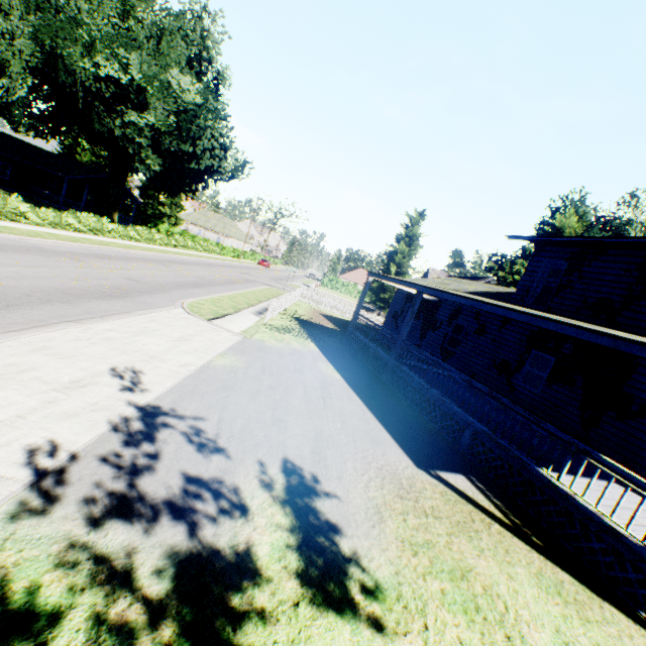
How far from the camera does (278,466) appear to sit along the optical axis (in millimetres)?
5859

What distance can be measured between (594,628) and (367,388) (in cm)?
811

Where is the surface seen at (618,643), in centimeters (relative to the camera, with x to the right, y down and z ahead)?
(431, 467, 471)

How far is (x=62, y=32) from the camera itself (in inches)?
775

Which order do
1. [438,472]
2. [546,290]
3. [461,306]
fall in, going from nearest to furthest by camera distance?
1. [438,472]
2. [546,290]
3. [461,306]

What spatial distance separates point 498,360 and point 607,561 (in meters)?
9.16

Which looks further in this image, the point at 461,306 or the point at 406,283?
the point at 461,306

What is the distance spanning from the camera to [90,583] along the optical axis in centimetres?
313

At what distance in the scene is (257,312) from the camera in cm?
1839

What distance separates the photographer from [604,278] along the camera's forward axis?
11898 mm

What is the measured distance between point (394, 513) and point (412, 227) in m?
44.9

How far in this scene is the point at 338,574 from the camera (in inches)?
164

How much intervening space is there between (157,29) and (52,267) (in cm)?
2859

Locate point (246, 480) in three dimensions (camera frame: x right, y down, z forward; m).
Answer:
(-1.23, 2.56, 5.23)

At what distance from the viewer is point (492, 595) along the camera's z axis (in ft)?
15.6

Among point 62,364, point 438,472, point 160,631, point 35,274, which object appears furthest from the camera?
point 35,274

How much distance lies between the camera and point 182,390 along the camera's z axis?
7281 millimetres

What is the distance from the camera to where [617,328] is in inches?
415

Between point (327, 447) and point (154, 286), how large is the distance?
43.3 ft

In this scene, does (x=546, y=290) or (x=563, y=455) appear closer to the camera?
(x=563, y=455)

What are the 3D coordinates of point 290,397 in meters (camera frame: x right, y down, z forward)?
(-0.91, 2.06, 8.98)

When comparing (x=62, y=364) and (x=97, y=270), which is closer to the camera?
(x=62, y=364)

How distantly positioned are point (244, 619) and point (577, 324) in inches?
339
